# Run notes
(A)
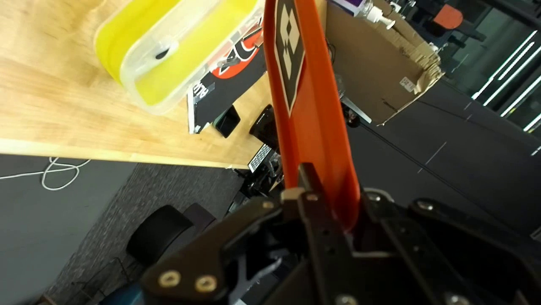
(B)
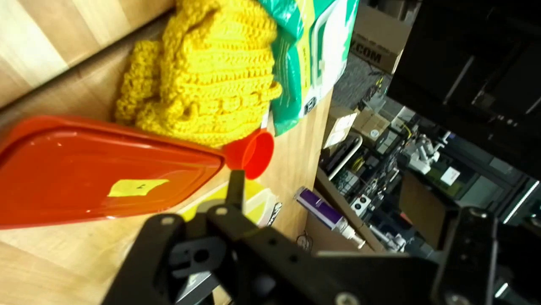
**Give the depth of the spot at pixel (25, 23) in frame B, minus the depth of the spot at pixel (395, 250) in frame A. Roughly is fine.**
10 cm

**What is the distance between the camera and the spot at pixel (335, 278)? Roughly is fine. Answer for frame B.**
8 cm

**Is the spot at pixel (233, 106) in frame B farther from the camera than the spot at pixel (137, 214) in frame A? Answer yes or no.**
no

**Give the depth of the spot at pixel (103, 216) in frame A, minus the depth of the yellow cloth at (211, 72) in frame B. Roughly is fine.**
224 cm

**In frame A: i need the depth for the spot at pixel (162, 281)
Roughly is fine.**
8 cm

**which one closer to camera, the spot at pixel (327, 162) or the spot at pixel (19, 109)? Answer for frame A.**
the spot at pixel (327, 162)

